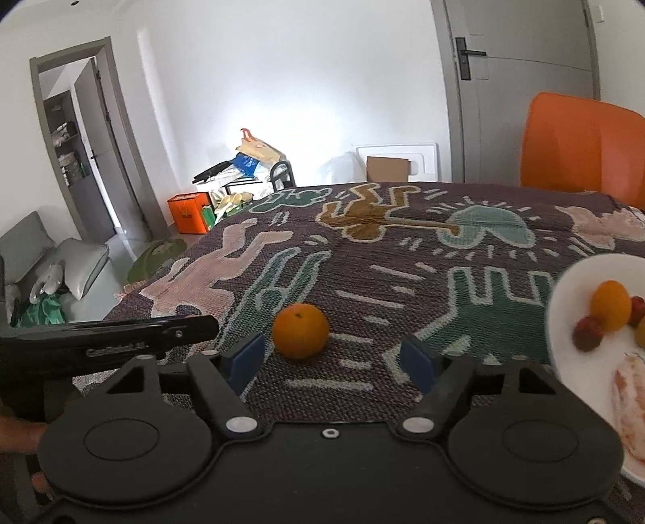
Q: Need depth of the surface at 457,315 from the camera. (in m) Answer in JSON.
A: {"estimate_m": 0.215}
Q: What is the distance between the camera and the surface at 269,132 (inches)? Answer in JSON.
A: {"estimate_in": 70.9}
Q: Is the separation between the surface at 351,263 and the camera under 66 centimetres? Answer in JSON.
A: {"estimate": true}
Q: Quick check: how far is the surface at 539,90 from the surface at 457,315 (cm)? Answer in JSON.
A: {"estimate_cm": 156.0}
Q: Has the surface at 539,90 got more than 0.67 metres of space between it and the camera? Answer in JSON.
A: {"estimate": true}
